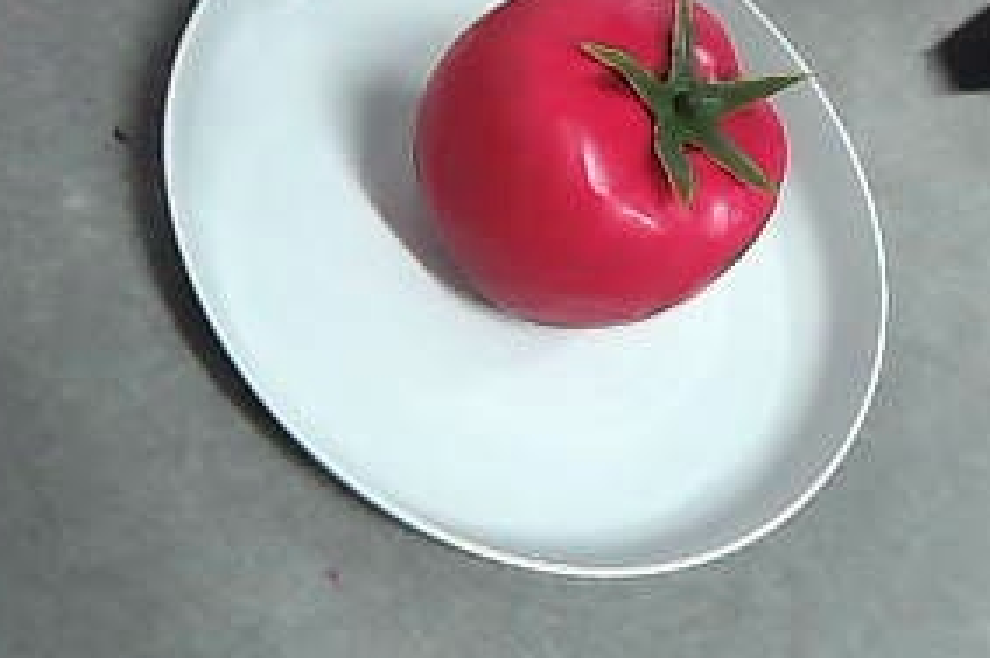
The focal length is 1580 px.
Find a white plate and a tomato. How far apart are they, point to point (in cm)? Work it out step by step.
White plate: at (641, 449), depth ≈ 38.7 cm
Tomato: at (592, 145), depth ≈ 33.5 cm
Gap in the image plane ≈ 6.6 cm
Depth gap = 38.7 - 33.5 = 5.2 cm
Total distance = √(gap in the image plane² + depth gap²) = √(6.6² + 5.2²) = 8.4 cm
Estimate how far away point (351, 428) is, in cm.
35.5
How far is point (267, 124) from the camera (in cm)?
37.2
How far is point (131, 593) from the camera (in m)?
0.325
